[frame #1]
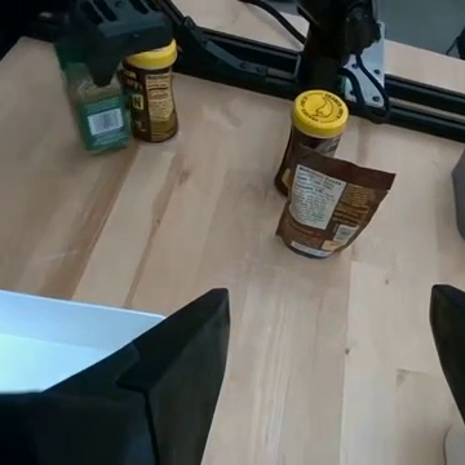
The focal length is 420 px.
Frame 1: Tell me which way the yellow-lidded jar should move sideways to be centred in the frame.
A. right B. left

B.

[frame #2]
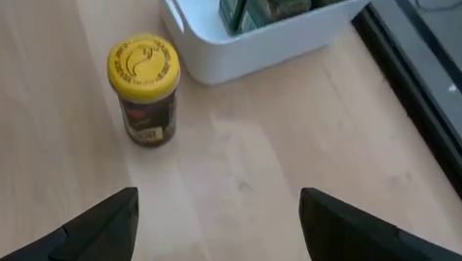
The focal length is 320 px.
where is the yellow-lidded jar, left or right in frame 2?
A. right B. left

B.

